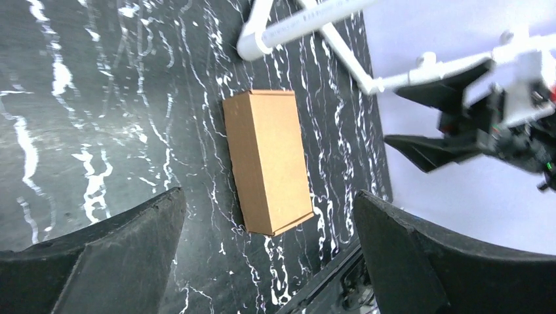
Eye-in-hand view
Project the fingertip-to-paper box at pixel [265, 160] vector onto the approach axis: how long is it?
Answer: 14.1cm.
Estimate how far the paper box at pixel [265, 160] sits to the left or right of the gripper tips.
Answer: Left 0.6cm.
